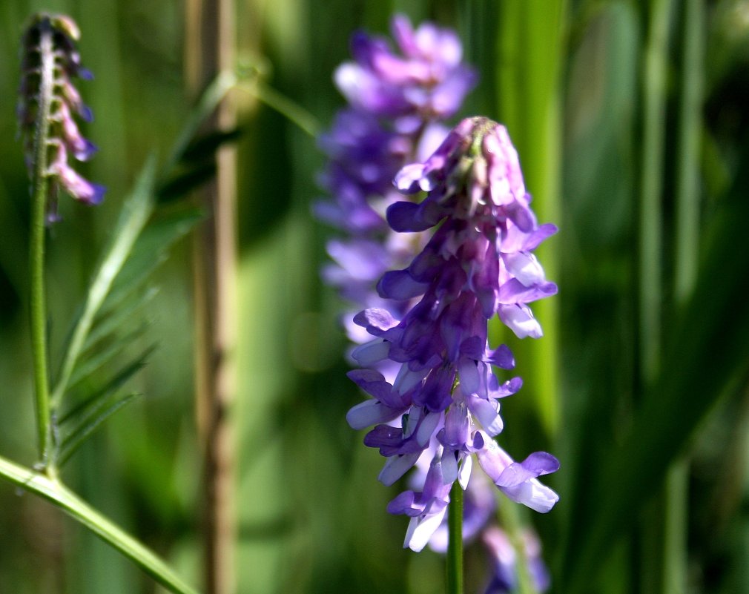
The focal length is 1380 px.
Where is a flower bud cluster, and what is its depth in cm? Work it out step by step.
Position in the image: (55, 106)
Endpoints: (44, 13), (53, 216)
Apparent size = sqrt((53 - 44)**2 + (216 - 13)**2) = 203 px
True size ~ 3.0 cm
Distance = focal length * true size / apparent size = 1380 * 3.0 / 203 = 20.4 cm
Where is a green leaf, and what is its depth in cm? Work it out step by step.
Position in the image: (107, 271)
Endpoints: (53, 408), (154, 159)
Apparent size = sqrt((154 - 53)**2 + (408 - 159)**2) = 269 px
True size ~ 4.6 cm
Distance = focal length * true size / apparent size = 1380 * 4.6 / 269 = 23.6 cm
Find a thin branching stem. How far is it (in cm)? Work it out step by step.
Position in the image: (38, 242)
Endpoints: (41, 461), (44, 21)
Apparent size = sqrt((44 - 41)**2 + (461 - 21)**2) = 440 px
True size ~ 6.4 cm
Distance = focal length * true size / apparent size = 1380 * 6.4 / 440 = 20.1 cm
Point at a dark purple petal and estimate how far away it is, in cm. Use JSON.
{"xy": [528, 469], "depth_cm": 17.7}
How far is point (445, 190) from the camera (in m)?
0.175
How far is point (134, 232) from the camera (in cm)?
24.4
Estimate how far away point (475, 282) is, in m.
0.177
